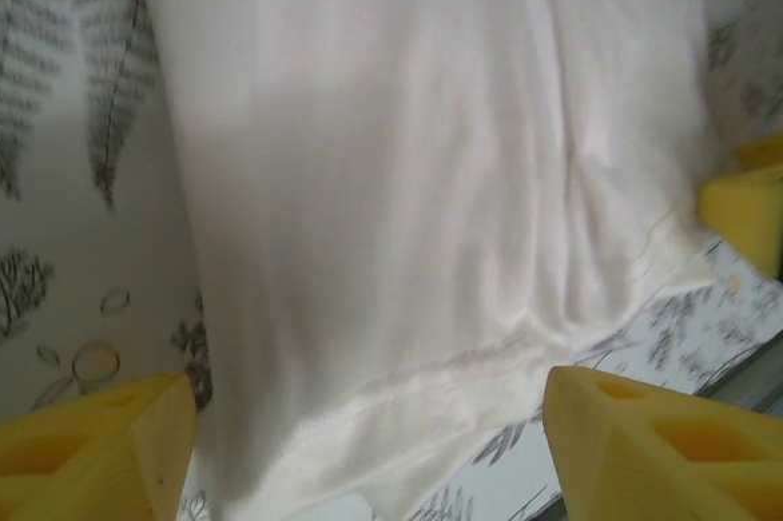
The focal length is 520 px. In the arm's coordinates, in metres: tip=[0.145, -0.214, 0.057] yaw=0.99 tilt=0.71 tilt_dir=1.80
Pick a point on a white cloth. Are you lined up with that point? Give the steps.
White cloth: at (442, 134)
Spot straight below the gripper: (280, 343)
Offset right in the image ≈ 0.051 m
Offset up in the image ≈ 0.056 m
Image right, in the arm's axes = (cos(yaw), sin(yaw)) = (cos(0.99), sin(0.99)) = (0.549, 0.836)
Image up, in the arm's axes = (-sin(yaw), cos(yaw)) = (-0.836, 0.549)
Move = offset right × image right + offset up × image up = 0.051 × (0.549, 0.836) + 0.056 × (-0.836, 0.549) = (-0.019, 0.073) m
Target = tip + move = (0.145, -0.214) + (-0.019, 0.073) = (0.126, -0.141) m
Distance to move = √((-0.019)² + 0.073²) = 0.075 m
Lined up (within 0.02 m)? 0.075 ≥ 0.02, so no
